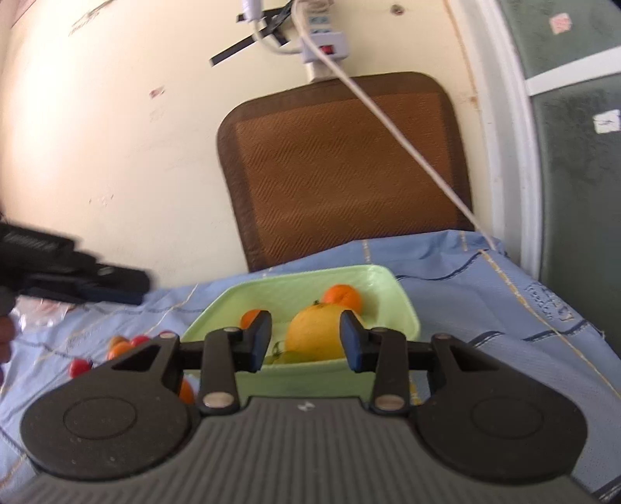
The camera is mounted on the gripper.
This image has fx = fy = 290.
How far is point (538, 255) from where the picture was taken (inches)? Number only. 12.2
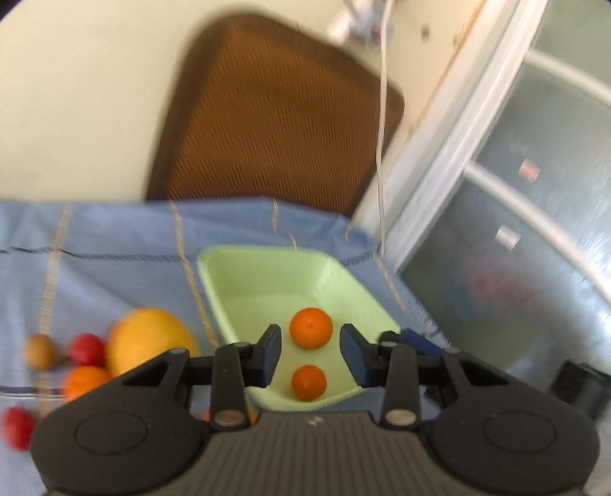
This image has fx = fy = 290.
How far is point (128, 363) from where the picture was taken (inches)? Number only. 5.4
